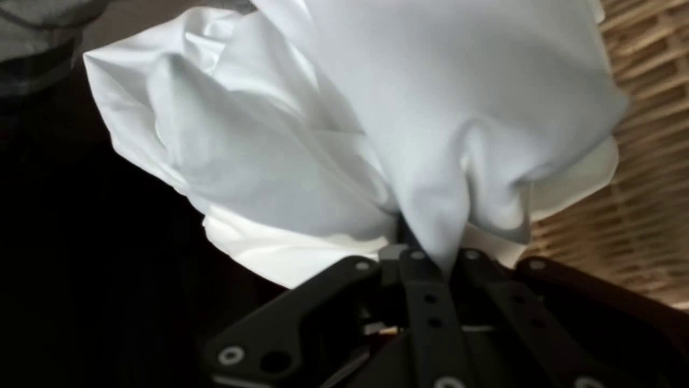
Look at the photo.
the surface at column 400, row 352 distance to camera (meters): 0.087
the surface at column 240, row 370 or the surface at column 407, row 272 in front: surface at column 240, row 370
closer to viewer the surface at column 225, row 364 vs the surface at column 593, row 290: surface at column 225, row 364
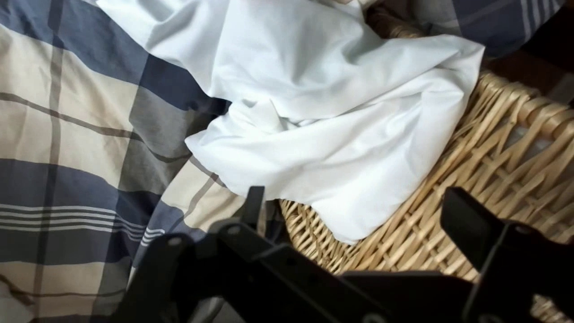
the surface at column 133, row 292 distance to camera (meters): 0.086
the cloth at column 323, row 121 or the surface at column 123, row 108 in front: cloth at column 323, row 121
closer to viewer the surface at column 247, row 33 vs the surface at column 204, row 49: surface at column 247, row 33
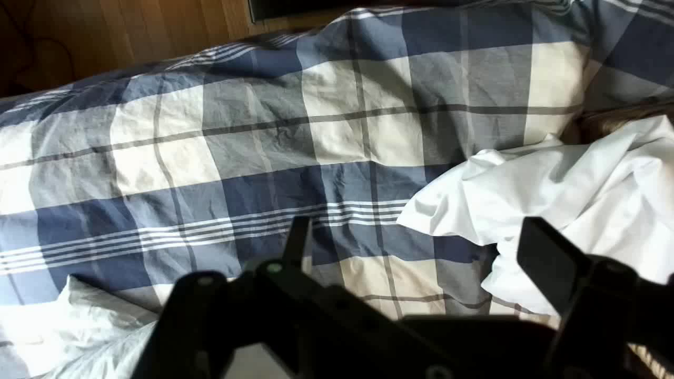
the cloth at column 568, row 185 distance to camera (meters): 0.397
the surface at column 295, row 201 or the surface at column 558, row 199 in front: surface at column 558, row 199
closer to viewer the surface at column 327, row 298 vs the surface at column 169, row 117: surface at column 327, row 298
